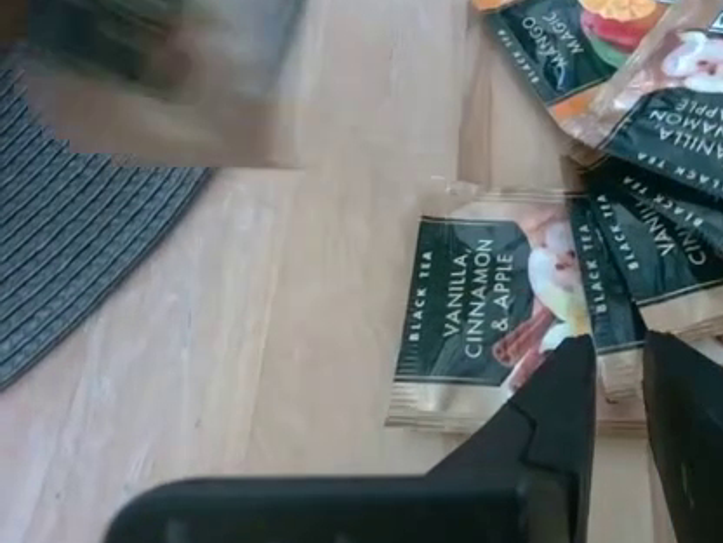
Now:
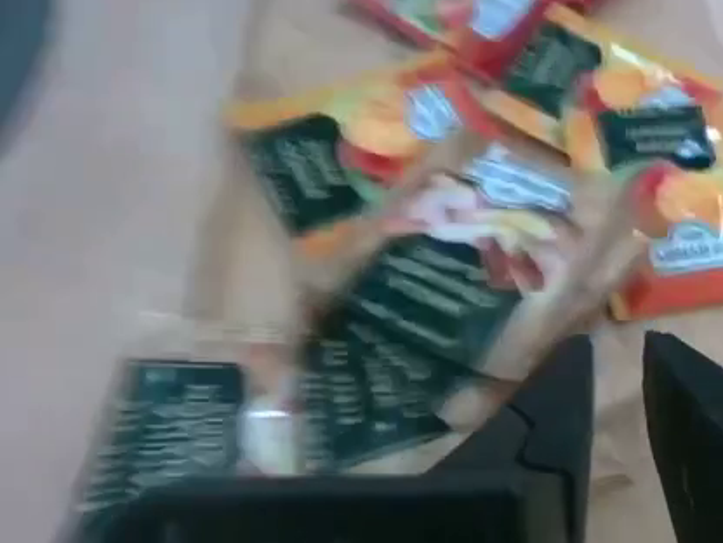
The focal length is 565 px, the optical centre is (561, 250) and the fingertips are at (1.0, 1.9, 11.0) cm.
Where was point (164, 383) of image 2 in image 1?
[455, 238]
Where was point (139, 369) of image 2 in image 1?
[431, 226]
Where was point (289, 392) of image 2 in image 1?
[568, 244]
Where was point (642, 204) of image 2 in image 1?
out of view
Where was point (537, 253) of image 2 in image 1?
out of view
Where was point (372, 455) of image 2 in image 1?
[656, 299]
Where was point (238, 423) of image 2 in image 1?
[527, 271]
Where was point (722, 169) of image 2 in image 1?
out of view
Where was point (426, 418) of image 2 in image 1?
[711, 264]
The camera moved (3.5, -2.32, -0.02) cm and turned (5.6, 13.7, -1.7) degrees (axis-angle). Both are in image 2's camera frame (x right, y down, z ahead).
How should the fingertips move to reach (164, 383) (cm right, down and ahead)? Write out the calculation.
Same point in image 1: (455, 238)
Lens distortion: small
Corrected for the turn = (455, 238) rotated by (-5.6, -13.7, 1.7) degrees = (305, 289)
Shift in x = 305 − 164 = 141 px
Pixels from centre = 305 − 561 = -256 px
Depth = (focal length × move right − pixels from centre × move ahead) ÷ shift = (565 × 3.5 − (-256) × (-0.02)) ÷ 141 = (1977.5 − 5.12) ÷ 141 = 1972.38 ÷ 141 = 14.0 cm
Right of the camera ≈ -10.0 cm
Down from the camera ≈ 3.3 cm
Offset = (right, down, depth) − fingertips = (-10.0, 3.3, 14.0) − (1.0, 1.9, 11.0) = (-11.0, 1.4, 3.0) cm
Between the fingers? no
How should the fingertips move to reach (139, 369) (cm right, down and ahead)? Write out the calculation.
Same point in image 1: (431, 226)
Lens distortion: small
Corrected for the turn = (431, 226) rotated by (-5.6, -13.7, 1.7) degrees = (277, 276)
Shift in x = 277 − 139 = 138 px
Pixels from centre = 277 − 561 = -284 px
Depth = (focal length × move right − pixels from centre × move ahead) ÷ shift = (565 × 3.5 − (-284) × (-0.02)) ÷ 138 = (1977.5 − 5.68) ÷ 138 = 1971.82 ÷ 138 = 14.3 cm
Right of the camera = (x − centre x) × depth ÷ focal length = (139 − 561) × 14.3 ÷ 565 = -10.7 cm
Down from the camera = (y − centre y) × depth ÷ focal length = (369 − 250) × 14.3 ÷ 565 = 3.0 cm
Offset = (right, down, depth) − fingertips = (-10.7, 3.0, 14.3) − (1.0, 1.9, 11.0) = (-11.7, 1.1, 3.3) cm
Between the fingers? no
